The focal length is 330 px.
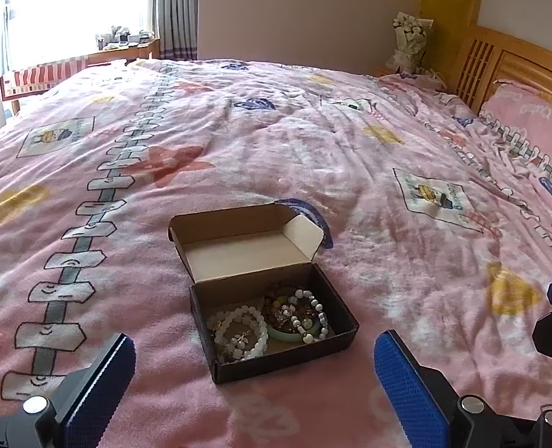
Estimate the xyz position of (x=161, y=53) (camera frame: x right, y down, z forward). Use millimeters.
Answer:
(-880, -1388, 2256)

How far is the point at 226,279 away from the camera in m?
0.345

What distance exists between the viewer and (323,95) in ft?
3.641

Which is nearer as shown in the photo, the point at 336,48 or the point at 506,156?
the point at 506,156

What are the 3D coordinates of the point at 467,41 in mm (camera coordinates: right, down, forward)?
(1103, -1063, 1428)

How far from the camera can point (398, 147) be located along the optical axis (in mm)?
806

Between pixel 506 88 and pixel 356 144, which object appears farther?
pixel 506 88

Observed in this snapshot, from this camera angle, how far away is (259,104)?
0.935 metres

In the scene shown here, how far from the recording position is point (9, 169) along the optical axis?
51.7 centimetres

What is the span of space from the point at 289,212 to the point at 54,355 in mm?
349

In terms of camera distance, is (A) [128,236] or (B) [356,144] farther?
(B) [356,144]

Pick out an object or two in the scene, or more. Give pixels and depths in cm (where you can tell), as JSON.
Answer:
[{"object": "pink patterned bedspread", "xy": [308, 143], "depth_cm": 73.0}, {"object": "small black cardboard box", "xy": [340, 345], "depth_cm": 31.5}, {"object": "pink pillow", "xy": [548, 137]}, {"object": "green bangle", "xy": [292, 337]}, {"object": "white bead bracelet", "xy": [239, 332]}]

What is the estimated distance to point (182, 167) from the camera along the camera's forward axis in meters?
0.577

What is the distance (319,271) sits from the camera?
0.373 metres

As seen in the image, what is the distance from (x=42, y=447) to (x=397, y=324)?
37.7 centimetres

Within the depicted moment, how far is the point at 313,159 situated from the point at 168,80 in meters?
0.729

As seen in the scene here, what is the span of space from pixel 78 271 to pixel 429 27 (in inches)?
88.66

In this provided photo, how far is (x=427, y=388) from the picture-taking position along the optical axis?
76mm
